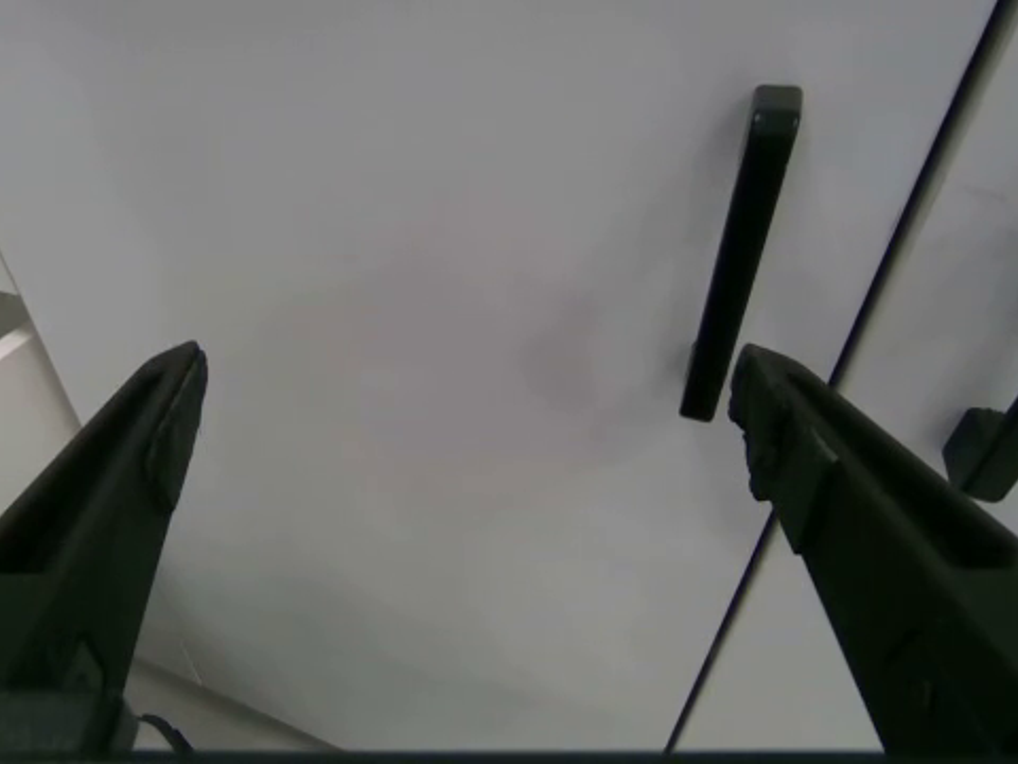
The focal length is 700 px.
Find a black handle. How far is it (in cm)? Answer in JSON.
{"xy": [775, 113], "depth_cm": 17.7}
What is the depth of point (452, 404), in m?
0.301
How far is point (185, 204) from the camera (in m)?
0.295
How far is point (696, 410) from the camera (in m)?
0.230
